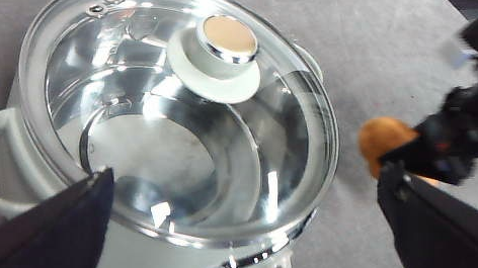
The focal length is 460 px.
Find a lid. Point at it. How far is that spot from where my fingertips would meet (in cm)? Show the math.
Where the fingertips would meet: pixel (247, 180), depth: about 13.3 cm
Lid: pixel (180, 107), depth: about 44.0 cm
Forward = object depth - fingertip depth = 44.0 - 13.3 = 30.7 cm
Right of the fingertips: about -6.4 cm
Down from the fingertips: about -0.8 cm
Distance = sqrt(forward^2 + right^2 + down^2) = sqrt(30.7^2 + (-6.4)^2 + (-0.8)^2) = 31.4 cm
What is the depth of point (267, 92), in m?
0.42
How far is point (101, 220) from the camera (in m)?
0.12
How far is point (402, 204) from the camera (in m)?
0.12
